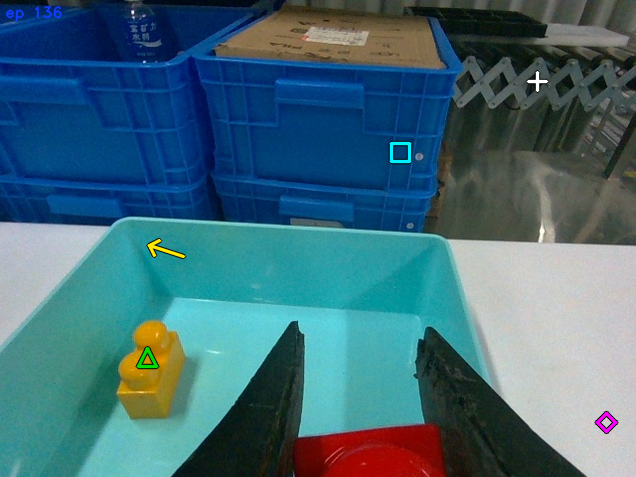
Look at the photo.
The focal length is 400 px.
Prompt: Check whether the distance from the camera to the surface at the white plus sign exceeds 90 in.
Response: No

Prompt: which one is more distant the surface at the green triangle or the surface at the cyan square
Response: Between the surface at the green triangle and the surface at the cyan square, the greater distance from the camera belongs to the surface at the cyan square.

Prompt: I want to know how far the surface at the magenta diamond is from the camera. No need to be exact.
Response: The range from the camera to the surface at the magenta diamond is 13 in.

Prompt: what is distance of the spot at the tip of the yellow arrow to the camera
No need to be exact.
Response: The depth of the spot at the tip of the yellow arrow is 16 in.

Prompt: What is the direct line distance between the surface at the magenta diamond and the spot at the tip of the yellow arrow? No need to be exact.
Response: Taking depth into account, the surface at the magenta diamond and the spot at the tip of the yellow arrow are 18 in apart.

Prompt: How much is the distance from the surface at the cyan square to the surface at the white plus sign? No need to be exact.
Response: Measured point to point, the surface at the cyan square and the surface at the white plus sign are 38 in apart.

